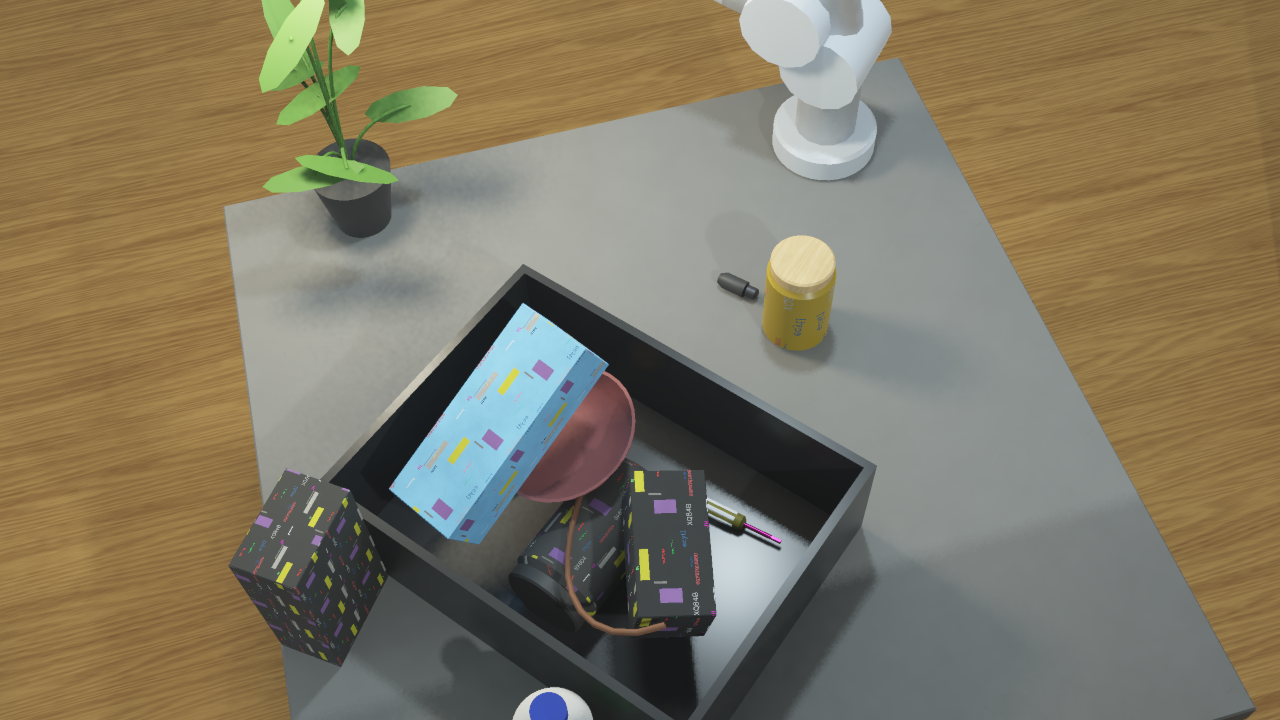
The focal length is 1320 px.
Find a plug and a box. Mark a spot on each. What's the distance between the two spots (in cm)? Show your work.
Plug: at (737, 286), depth ≈ 141.3 cm
Box: at (668, 553), depth ≈ 110.1 cm
Offset in the image plane ≈ 25.3 cm
Depth offset = 141.3 − 110.1 = 31.2 cm
Straight-line distance = √(offset in the image plane² + depth offset²) = √(25.3² + 31.2²) = 40.2 cm
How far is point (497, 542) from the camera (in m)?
1.269
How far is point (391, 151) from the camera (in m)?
2.409
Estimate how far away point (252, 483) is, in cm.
203.6
